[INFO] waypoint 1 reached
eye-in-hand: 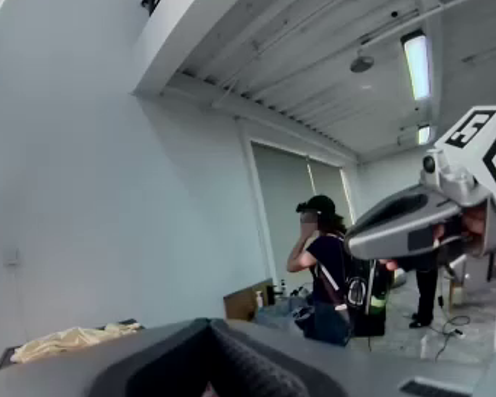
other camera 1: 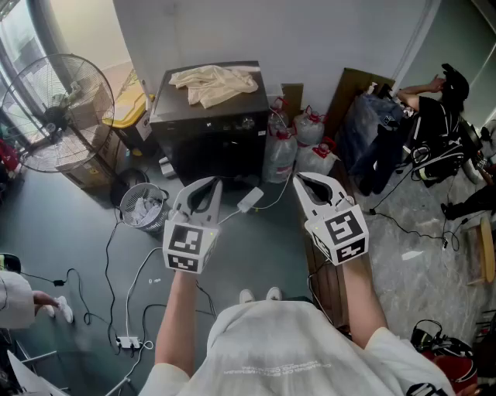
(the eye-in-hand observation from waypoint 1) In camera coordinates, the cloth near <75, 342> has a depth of 50.9 cm.
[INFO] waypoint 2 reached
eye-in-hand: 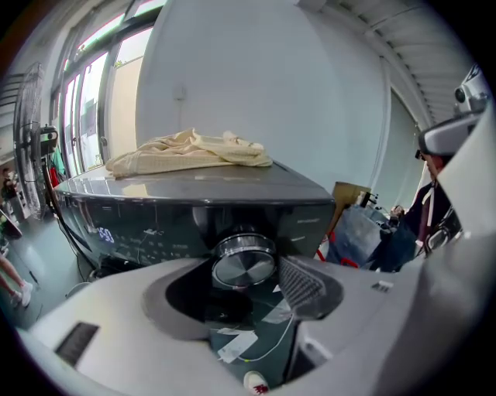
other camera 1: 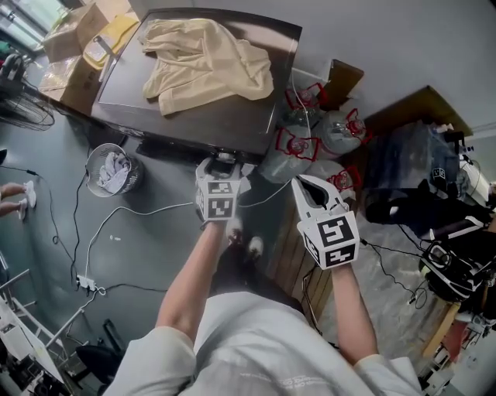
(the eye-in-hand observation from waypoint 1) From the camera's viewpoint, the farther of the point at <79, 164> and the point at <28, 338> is the point at <79, 164>.
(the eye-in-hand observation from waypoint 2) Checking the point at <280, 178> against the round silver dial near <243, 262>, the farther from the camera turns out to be the point at <280, 178>.
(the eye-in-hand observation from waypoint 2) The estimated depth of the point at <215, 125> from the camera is 69.2 cm.
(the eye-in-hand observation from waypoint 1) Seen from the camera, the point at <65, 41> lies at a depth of 109.1 cm.
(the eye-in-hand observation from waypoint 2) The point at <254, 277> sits 11.1 cm from the camera.
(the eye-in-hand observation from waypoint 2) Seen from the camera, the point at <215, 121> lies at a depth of 68.0 cm.
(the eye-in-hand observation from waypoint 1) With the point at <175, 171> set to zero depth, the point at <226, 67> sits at 29.5 cm.
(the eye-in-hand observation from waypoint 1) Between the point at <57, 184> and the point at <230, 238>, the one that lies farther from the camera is the point at <230, 238>.
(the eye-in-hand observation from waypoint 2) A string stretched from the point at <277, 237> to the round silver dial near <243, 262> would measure 4.2 cm.
